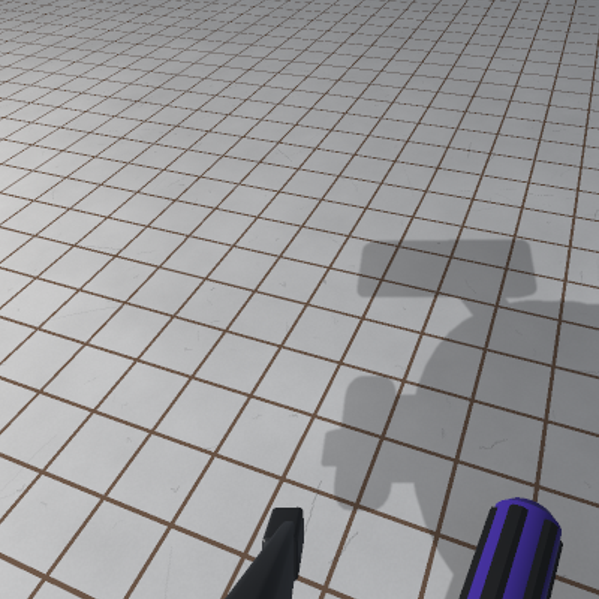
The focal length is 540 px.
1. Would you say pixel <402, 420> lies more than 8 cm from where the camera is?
yes
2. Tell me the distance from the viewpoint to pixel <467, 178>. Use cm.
30.7 cm
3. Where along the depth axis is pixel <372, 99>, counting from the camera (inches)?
15.5 in
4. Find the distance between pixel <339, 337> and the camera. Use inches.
9.0 in
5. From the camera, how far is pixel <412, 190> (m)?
0.303 m
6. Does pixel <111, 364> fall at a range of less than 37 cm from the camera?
yes
